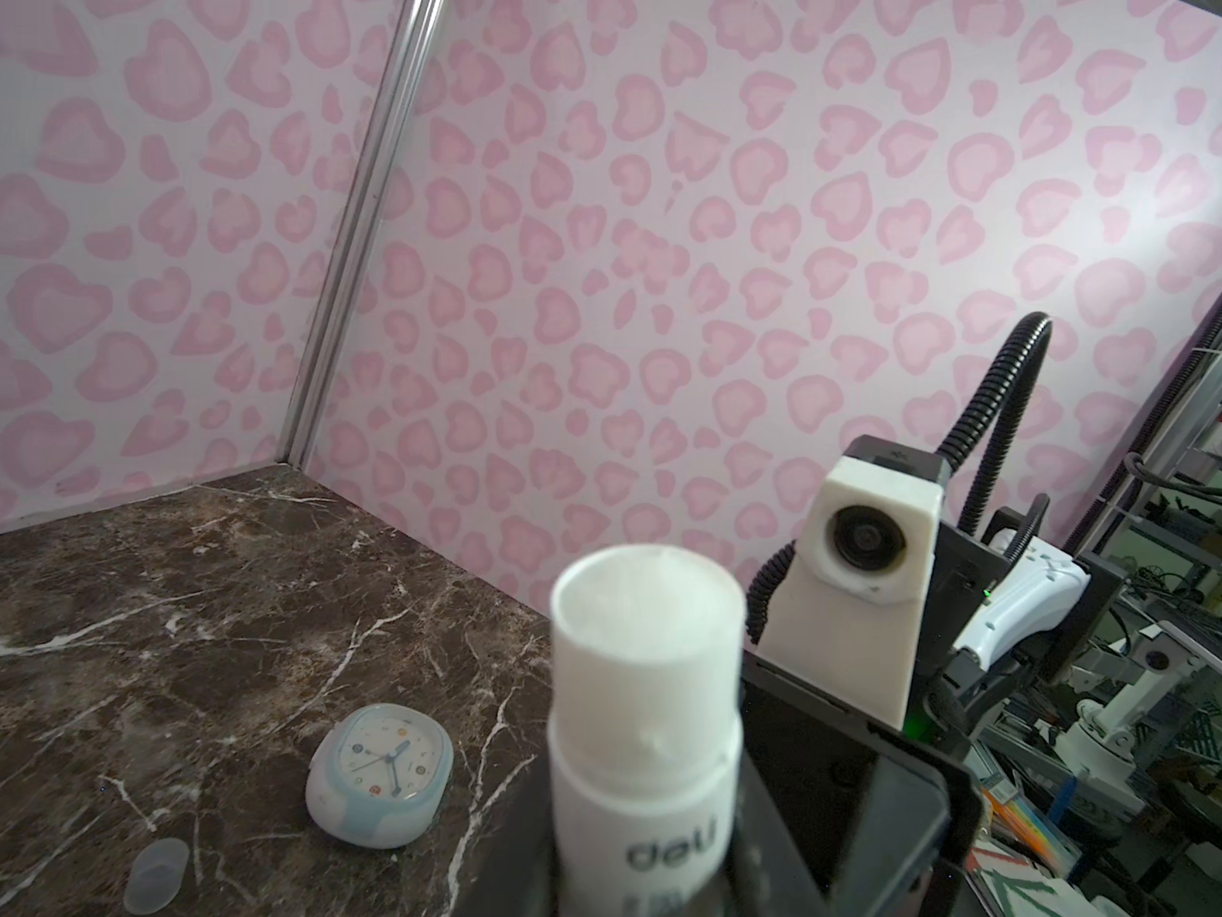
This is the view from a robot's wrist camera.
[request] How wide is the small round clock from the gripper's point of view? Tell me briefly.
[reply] The estimated width of the small round clock is 10.0 cm.
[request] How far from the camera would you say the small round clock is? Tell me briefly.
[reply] The estimated depth of the small round clock from the camera is 41.0 cm.
